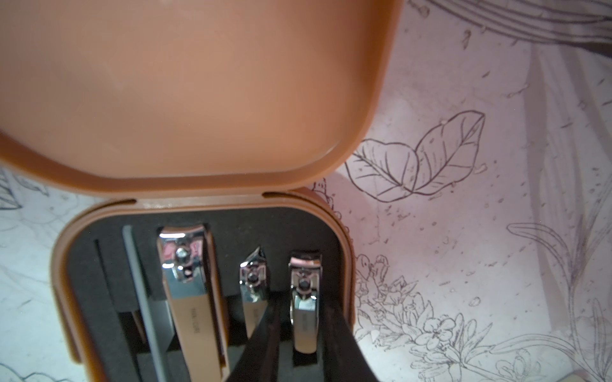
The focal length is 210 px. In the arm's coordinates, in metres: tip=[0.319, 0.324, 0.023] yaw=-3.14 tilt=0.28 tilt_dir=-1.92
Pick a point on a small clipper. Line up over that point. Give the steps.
Small clipper: at (304, 263)
Going straight down, the gripper lands at: (302, 308)
Gap right in the image ≈ -0.001 m
Gap up in the image ≈ 0.025 m
Image right, in the arm's axes = (cos(yaw), sin(yaw)) = (cos(-3.14), sin(-3.14)) = (-1.000, -0.002)
Image up, in the arm's axes = (-sin(yaw), cos(yaw)) = (0.002, -1.000)
Move = gap right × image right + gap up × image up = -0.001 × (-1.000, -0.002) + 0.025 × (0.002, -1.000) = (0.001, -0.025) m
New position = tip + move = (0.319, 0.324) + (0.001, -0.025) = (0.320, 0.299) m
Distance to move = √(0.001² + (-0.025)²) = 0.025 m
Already lined up (within 0.02 m)? 0.025 ≥ 0.02, so no
